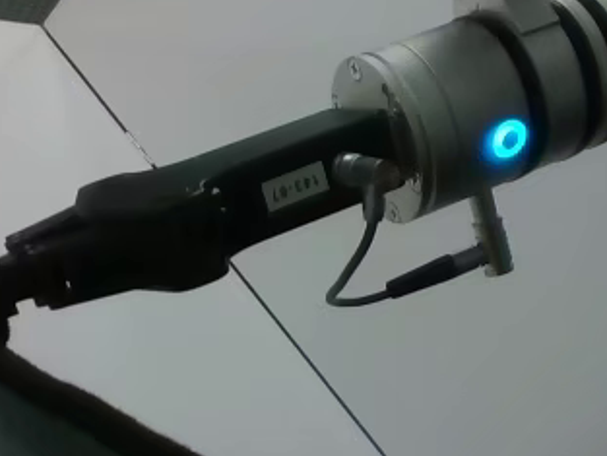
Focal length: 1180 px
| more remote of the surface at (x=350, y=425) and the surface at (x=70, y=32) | the surface at (x=70, y=32) |
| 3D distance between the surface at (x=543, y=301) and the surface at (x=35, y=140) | 43 cm |
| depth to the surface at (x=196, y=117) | 106 cm |
